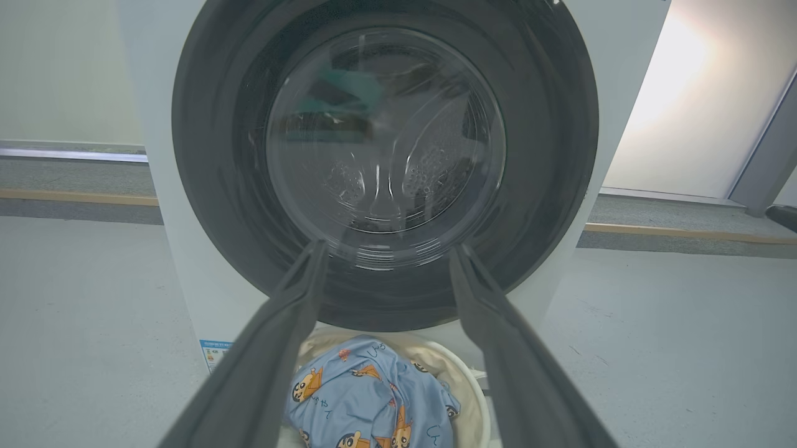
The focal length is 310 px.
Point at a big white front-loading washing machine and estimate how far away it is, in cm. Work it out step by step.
Position in the image: (394, 129)
Edge pixels: (154, 183), (601, 183)
Span in the image = 601 − 154 = 447 px
Real span ≈ 54.9 cm
Depth = focal length × real span ÷ span in the image = 310 × 54.9 ÷ 447 = 38.1 cm
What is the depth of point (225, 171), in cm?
34.0
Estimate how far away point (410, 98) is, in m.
0.345
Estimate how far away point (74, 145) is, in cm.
101.9
